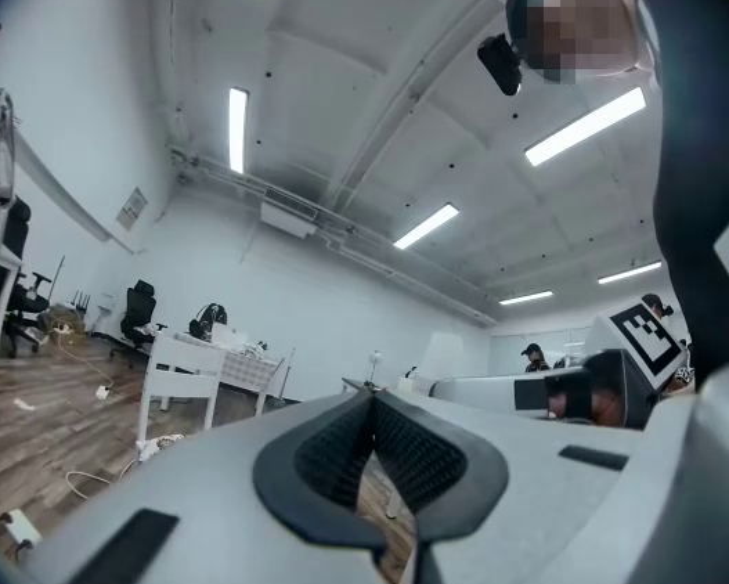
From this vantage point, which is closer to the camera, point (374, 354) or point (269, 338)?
point (374, 354)

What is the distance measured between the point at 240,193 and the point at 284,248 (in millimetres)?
1359

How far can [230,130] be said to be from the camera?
171.8 cm

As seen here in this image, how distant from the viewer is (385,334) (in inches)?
169.01

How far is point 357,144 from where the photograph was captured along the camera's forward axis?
2433 millimetres

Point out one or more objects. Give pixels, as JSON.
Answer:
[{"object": "chair", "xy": [179, 388]}]

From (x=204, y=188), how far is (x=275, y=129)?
199.9 cm

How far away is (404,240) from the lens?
3092mm

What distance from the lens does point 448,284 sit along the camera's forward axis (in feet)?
17.046

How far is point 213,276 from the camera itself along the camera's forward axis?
10.100ft

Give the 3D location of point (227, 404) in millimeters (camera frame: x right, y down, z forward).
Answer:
(-1731, 1410, 2180)

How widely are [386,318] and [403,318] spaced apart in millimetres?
439

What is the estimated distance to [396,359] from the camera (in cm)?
428.1

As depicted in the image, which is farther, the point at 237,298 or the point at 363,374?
the point at 363,374

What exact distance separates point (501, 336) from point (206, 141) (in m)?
7.892

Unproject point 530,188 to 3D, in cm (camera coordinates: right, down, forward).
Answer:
(251.7, -159.1, 245.7)

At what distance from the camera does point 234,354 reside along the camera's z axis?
1719mm

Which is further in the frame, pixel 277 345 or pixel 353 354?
pixel 353 354
